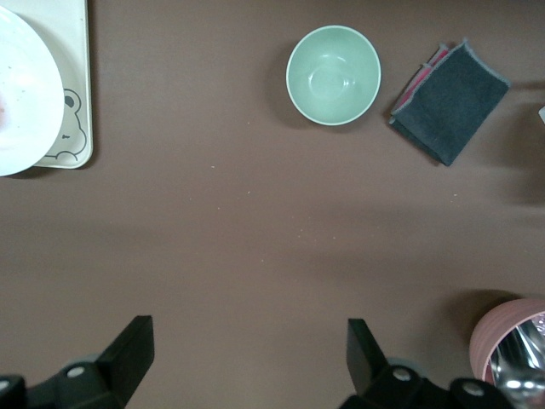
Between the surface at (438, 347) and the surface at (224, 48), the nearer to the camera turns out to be the surface at (224, 48).
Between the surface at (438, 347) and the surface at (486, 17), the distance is 51.5 cm.
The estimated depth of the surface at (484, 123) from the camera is 48.3 cm.
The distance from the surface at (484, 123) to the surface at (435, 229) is 17.2 cm.
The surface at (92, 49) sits 45.6 cm from the camera.
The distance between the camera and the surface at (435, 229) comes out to 51.7 cm.
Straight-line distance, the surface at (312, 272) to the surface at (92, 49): 45.8 cm.
